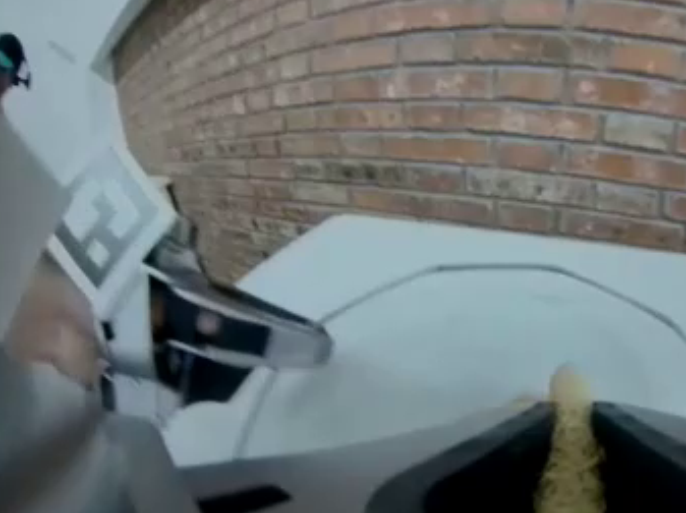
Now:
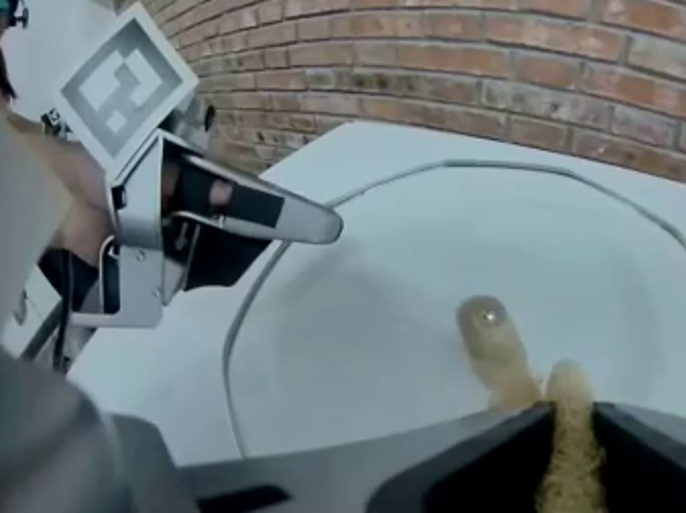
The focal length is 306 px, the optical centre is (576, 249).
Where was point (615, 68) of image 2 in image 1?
[593, 147]
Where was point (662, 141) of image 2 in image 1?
[647, 212]
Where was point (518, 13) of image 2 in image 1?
[494, 101]
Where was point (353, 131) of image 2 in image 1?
[341, 225]
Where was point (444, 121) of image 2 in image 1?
[432, 210]
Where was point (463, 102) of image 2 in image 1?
[449, 191]
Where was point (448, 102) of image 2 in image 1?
[435, 192]
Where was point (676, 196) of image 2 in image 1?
[668, 271]
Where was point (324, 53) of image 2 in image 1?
[312, 144]
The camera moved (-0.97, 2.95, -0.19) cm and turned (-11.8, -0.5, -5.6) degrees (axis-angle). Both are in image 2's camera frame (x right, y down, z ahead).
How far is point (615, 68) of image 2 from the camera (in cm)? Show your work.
Same point in image 1: (593, 147)
Lens distortion: too large to triangulate
Depth ≈ 45.8 cm
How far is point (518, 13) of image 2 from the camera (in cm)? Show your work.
Same point in image 1: (494, 101)
Lens distortion: too large to triangulate
Depth ≈ 42.2 cm
